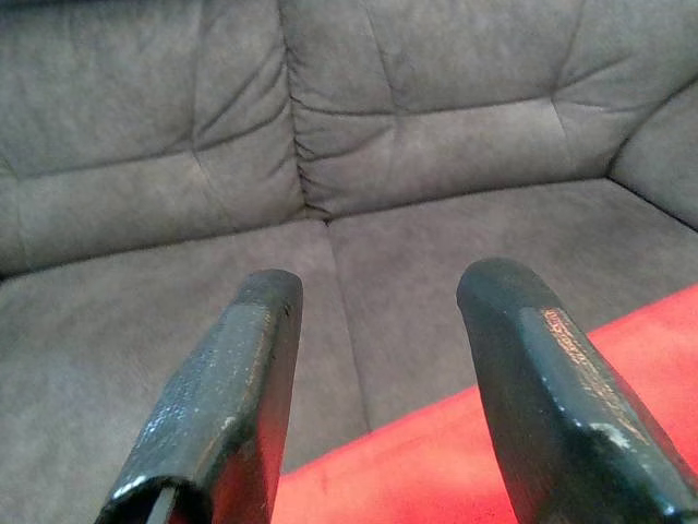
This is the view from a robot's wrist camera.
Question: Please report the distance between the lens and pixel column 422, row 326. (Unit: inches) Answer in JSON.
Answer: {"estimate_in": 18.2}

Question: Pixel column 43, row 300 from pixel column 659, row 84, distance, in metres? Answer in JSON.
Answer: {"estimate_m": 0.901}

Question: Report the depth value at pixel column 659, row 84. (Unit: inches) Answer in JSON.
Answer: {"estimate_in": 25.8}

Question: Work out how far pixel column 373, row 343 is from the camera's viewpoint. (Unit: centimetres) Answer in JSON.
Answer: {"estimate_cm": 45.7}

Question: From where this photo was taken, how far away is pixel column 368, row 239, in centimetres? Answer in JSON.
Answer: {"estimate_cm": 61.3}

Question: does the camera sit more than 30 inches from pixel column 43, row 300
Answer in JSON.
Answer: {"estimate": false}

